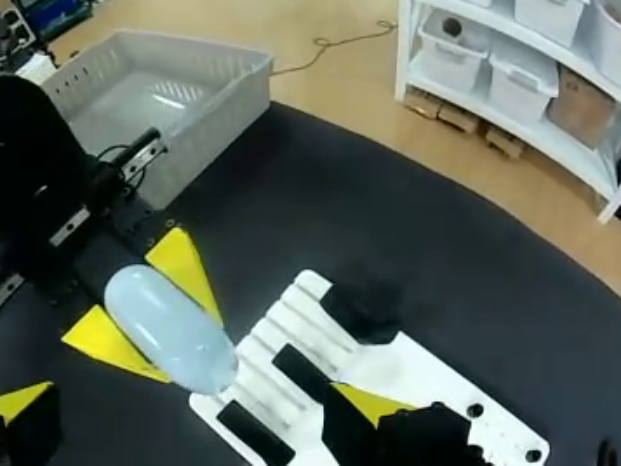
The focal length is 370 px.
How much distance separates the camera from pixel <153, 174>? 339 mm
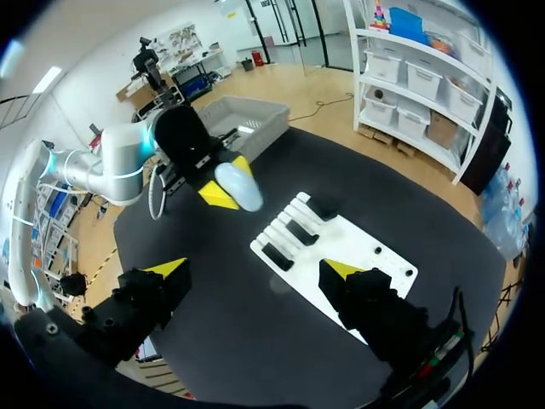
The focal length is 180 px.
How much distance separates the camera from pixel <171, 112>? 189 mm
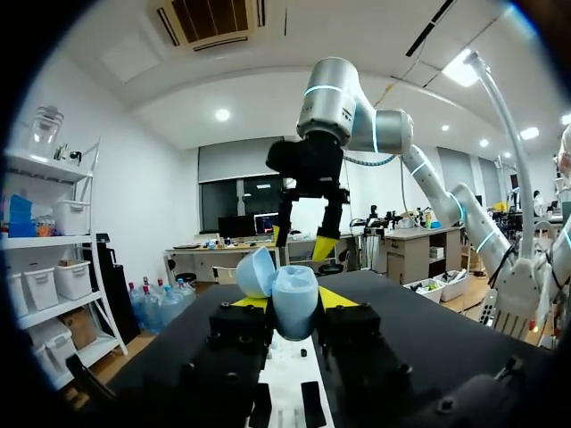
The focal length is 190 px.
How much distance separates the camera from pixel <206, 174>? 3031 mm
